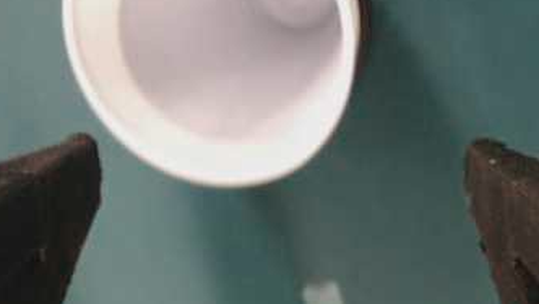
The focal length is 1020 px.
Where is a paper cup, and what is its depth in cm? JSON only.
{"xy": [210, 23], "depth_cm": 30.2}
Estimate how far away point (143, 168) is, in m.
0.347
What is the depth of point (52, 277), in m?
0.111
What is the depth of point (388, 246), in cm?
34.3
